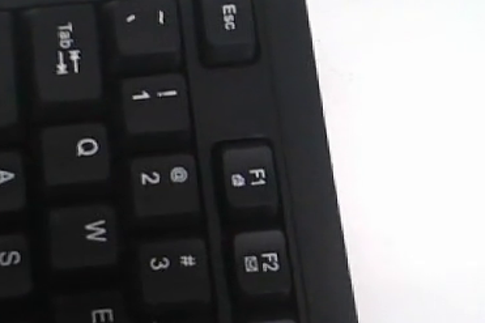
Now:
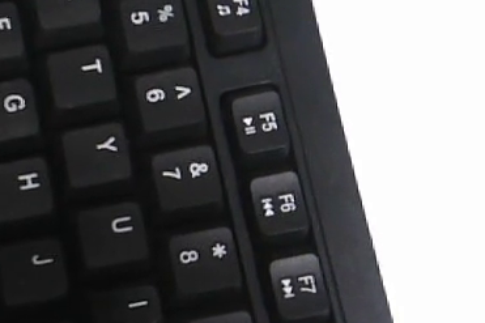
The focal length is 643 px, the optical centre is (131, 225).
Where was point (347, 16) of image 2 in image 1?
out of view
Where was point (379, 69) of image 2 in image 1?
out of view
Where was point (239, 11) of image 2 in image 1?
out of view
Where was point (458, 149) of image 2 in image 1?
out of view
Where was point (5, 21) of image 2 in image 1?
out of view
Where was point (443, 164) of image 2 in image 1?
out of view
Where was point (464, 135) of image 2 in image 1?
out of view
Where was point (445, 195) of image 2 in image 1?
out of view
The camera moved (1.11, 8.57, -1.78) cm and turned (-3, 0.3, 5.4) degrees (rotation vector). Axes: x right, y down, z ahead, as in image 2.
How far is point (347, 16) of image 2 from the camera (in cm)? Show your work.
In image 1: out of view, so can't triangulate
Depth ≈ 17.0 cm
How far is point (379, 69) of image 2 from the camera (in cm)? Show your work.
In image 1: out of view, so can't triangulate
Depth ≈ 16.8 cm
